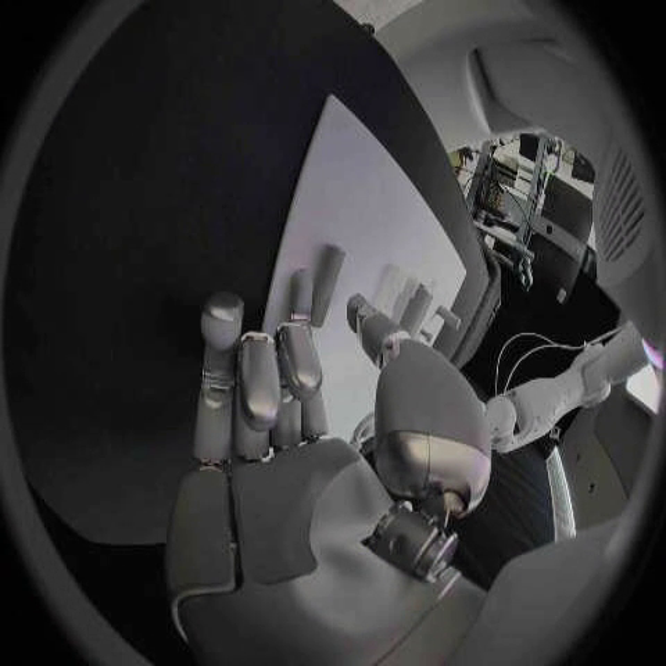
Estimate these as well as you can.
1. What's the distance from my viewpoint to the spot at (186, 342)?
11 cm
2. Find the distance between the spot at (448, 221) and the camera.
20 cm
3. I'd like to know the distance between the spot at (380, 293) and the spot at (261, 172).
14 cm
4. In terms of depth, which comes first from the camera: the spot at (336, 194) or the spot at (380, 293)?
the spot at (336, 194)
5. Work out how far the spot at (440, 176) is from the camera's viewpoint.
16 cm
6. Which is further off, the spot at (261, 172) or the spot at (347, 262)?
the spot at (347, 262)
7. Could you tell me how far apart the spot at (186, 342) and the spot at (448, 221) really are?
30 cm
